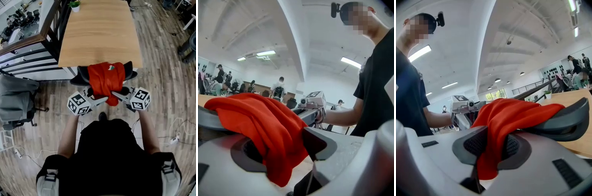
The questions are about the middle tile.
Input: Find the depth of the spot at (297, 97). [feet] Number only.
Output: 10.7
Input: What's the distance from my viewpoint to the spot at (286, 58) (feet)? Number only.
Output: 9.8
Input: Work out how far the spot at (297, 97) is from the spot at (256, 89). [feet] Number only.
Output: 10.6
Input: Need depth of the spot at (327, 91) from the camera. [feet] Number only.
Output: 10.1
